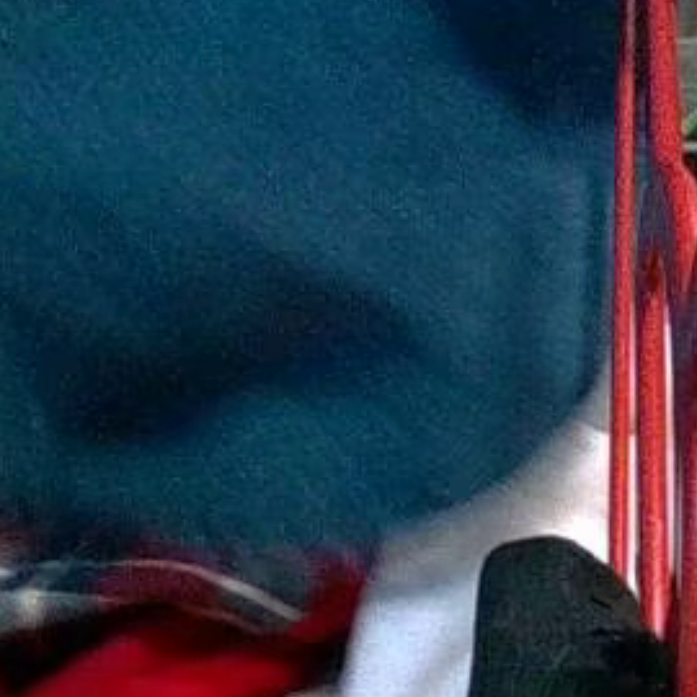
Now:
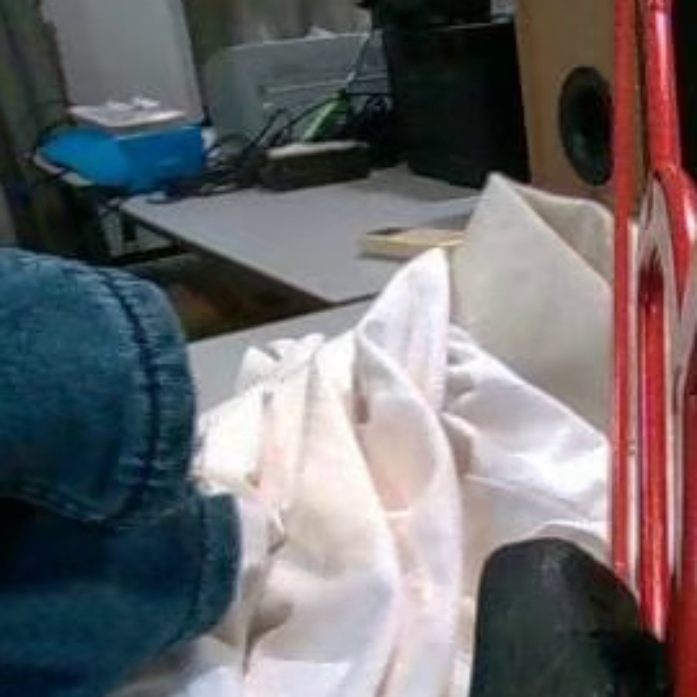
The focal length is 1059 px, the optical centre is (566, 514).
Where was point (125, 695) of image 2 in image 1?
hidden
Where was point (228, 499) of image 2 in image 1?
out of view
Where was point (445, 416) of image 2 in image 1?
out of view
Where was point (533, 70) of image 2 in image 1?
out of view
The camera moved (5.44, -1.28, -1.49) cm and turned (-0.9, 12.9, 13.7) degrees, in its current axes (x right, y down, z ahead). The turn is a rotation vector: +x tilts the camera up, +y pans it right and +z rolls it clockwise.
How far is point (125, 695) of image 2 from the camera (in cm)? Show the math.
Match in image 1: hidden, so can't triangulate
Depth by eye ≈ 24.5 cm
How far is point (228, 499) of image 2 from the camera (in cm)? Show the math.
Match in image 1: out of view, so can't triangulate
Depth by eye ≈ 23.8 cm
